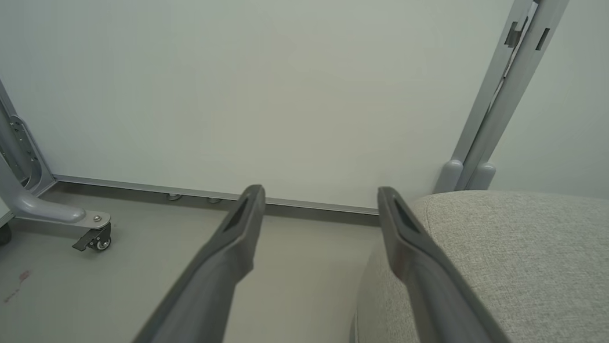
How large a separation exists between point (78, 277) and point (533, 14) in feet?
3.119

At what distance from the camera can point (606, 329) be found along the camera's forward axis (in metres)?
0.179

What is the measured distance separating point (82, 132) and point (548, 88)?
929mm

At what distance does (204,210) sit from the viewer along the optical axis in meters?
0.742

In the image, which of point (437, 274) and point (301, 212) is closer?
point (437, 274)

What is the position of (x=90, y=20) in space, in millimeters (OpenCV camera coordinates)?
(-371, -263, 482)

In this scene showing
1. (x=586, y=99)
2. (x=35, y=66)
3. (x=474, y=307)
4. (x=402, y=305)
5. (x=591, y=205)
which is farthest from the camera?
(x=35, y=66)

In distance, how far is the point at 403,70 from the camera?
0.488 m

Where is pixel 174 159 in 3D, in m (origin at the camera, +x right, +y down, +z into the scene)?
(-0.291, -0.026, 0.640)

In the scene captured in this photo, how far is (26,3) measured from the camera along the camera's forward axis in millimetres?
473

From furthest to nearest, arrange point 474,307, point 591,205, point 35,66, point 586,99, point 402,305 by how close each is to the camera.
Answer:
point 35,66 > point 586,99 > point 591,205 > point 402,305 > point 474,307

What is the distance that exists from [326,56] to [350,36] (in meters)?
0.050

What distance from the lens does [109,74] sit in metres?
0.537

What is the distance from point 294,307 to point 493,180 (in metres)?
0.490

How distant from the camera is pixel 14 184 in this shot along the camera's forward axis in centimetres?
56.6

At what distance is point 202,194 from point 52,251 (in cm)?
33.7

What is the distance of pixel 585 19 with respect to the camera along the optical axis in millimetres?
410

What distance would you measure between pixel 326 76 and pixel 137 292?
1.799ft

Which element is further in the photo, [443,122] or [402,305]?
[443,122]

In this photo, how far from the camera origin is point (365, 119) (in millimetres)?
546

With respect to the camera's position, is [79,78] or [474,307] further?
[79,78]

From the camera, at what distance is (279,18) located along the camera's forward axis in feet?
1.508

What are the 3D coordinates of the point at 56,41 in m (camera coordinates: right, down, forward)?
(-0.455, -0.239, 0.508)
